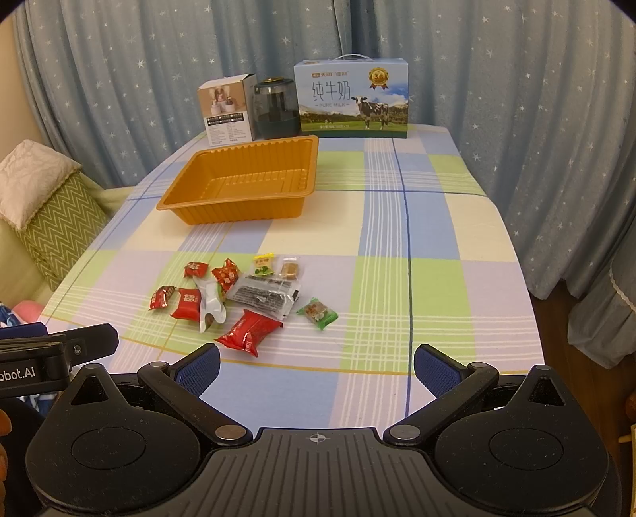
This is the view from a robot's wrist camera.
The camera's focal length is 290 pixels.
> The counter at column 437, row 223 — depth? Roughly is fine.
~45 cm
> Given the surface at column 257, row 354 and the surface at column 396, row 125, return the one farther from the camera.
The surface at column 396, row 125
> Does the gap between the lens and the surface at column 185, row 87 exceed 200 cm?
Nope
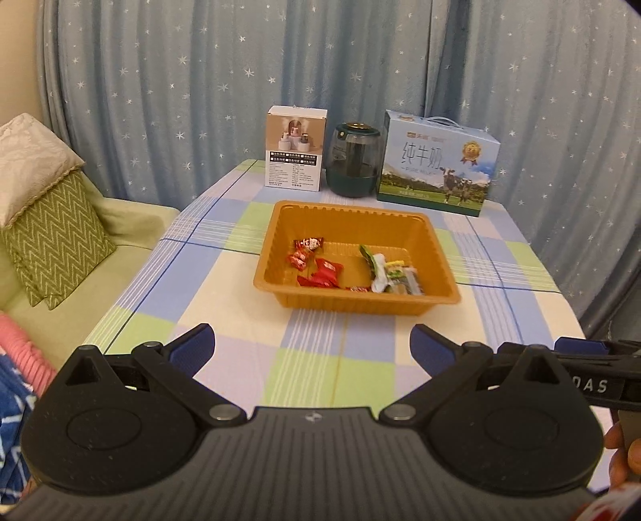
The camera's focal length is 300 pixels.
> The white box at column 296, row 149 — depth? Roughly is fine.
~66 cm
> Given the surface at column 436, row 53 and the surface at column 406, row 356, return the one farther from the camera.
The surface at column 436, row 53
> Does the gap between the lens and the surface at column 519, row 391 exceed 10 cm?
Nope
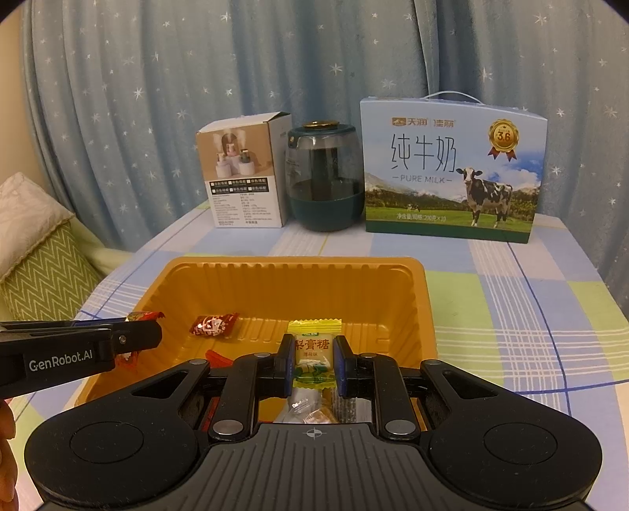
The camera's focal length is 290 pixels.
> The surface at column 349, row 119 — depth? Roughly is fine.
~61 cm
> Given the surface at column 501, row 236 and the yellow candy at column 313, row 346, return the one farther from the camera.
The surface at column 501, row 236
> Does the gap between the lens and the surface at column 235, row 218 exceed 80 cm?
Nope
